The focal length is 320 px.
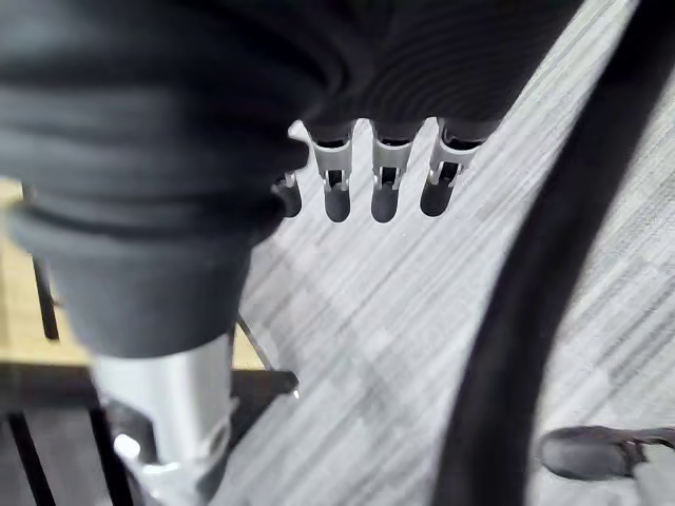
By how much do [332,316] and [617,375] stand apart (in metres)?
0.56

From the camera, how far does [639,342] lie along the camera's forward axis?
0.55 meters

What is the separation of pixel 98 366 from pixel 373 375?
0.72m

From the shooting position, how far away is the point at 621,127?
0.07 metres

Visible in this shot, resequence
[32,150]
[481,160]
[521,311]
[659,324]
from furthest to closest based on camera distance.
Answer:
1. [481,160]
2. [659,324]
3. [521,311]
4. [32,150]

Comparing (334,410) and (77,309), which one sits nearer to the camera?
(77,309)

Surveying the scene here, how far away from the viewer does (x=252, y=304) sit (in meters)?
0.89

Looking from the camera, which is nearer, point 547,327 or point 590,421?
point 547,327

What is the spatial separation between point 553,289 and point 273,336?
2.716 feet

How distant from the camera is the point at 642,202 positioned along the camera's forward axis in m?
0.58

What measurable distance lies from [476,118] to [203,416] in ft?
0.32

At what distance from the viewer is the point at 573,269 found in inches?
2.85

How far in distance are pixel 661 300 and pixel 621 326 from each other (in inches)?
3.05

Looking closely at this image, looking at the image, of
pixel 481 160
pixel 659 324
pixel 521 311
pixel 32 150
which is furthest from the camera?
pixel 481 160

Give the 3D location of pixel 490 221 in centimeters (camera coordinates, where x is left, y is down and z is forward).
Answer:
(-34.5, -9.3, 67.9)

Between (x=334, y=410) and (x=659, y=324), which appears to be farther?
(x=334, y=410)

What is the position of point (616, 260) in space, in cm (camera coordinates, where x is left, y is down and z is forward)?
(-53.1, -0.9, 58.5)

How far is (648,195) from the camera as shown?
578mm

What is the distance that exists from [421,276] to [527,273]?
67.0 centimetres

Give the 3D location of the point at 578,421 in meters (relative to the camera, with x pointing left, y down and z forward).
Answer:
(-0.455, 0.284, 0.576)

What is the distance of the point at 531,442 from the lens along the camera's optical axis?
0.09m

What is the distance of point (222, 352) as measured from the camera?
69mm

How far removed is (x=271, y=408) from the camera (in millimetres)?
830
